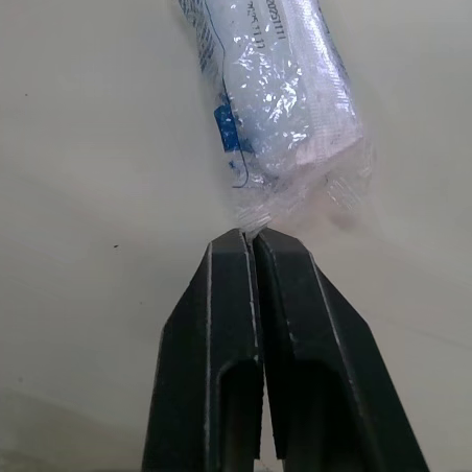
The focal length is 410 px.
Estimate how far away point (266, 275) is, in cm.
7.2
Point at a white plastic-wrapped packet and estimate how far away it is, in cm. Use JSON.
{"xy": [270, 62], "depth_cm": 10.9}
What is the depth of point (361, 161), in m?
0.113
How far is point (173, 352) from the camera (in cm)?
6.1
